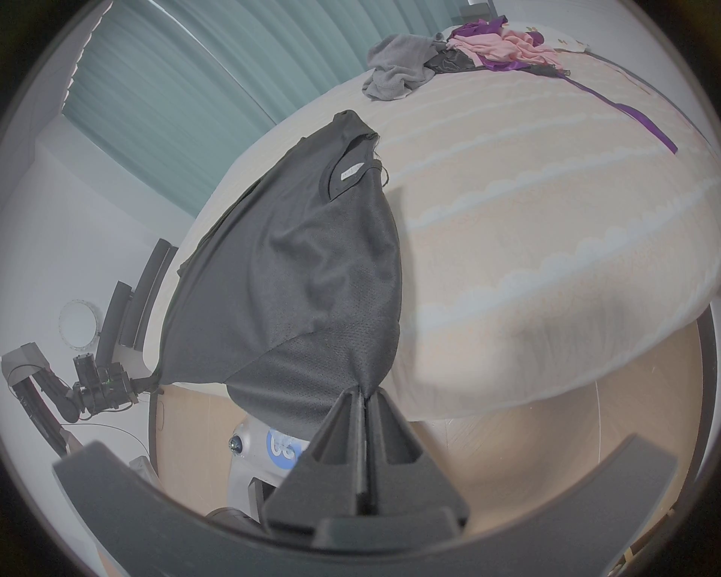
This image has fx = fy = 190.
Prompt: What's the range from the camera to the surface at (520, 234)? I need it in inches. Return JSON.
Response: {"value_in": 4.0}

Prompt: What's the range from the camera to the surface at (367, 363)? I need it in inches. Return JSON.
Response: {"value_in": 4.0}

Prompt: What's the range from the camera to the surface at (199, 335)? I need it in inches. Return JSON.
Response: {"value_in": 9.2}

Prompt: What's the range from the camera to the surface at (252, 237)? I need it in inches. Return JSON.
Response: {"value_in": 10.2}

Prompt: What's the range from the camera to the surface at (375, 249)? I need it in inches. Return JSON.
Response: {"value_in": 5.3}

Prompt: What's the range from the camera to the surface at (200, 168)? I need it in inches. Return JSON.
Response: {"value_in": 56.3}

